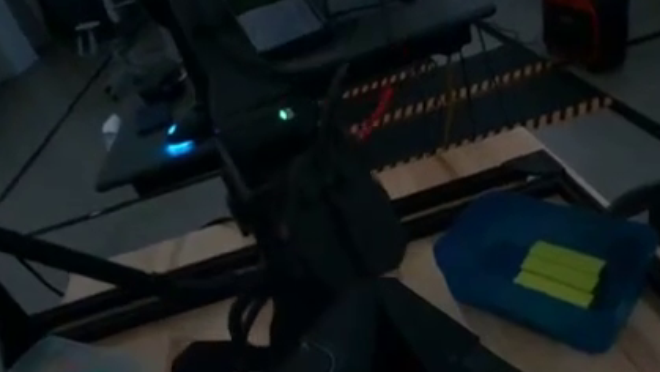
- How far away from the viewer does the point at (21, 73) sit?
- About 569 cm.
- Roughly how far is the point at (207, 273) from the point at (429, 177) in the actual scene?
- About 35 cm.
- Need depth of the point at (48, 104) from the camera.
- About 487 cm.
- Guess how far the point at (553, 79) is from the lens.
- About 275 cm.
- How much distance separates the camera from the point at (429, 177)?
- About 76 cm.
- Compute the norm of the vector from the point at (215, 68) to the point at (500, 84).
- About 274 cm.
